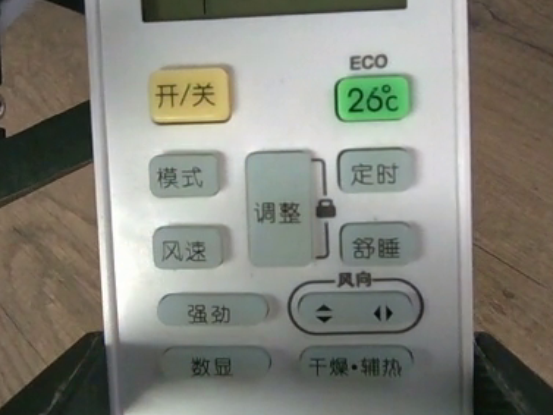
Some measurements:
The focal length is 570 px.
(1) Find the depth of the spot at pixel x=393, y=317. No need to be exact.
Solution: 8 cm
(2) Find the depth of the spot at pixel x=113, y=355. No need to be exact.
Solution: 9 cm
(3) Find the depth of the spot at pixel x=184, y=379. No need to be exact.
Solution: 9 cm
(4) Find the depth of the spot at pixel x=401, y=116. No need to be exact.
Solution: 8 cm
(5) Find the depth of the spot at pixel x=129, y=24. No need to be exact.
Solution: 8 cm
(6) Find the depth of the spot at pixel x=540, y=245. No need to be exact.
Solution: 31 cm
